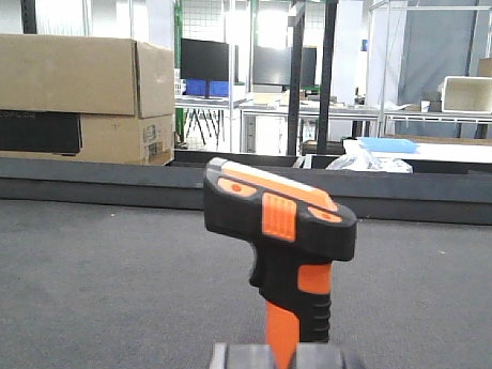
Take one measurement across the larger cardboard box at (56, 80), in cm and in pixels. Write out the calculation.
Actual size ~ 21.9 cm
Opposite edges: (53, 157), (58, 36)
Size in the image = sqrt((58 - 53)**2 + (157 - 36)**2) = 121 px
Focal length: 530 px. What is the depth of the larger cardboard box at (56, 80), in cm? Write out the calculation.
Depth = focal length * actual size / size in the image = 530 * 21.9 / 121 = 95.9 cm
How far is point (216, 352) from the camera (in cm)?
10.6
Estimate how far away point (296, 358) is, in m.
0.106
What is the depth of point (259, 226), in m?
0.316
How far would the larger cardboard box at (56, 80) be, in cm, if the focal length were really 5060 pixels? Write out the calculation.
Depth = focal length * actual size / size in the image = 5060 * 21.9 / 121 = 915.8 cm
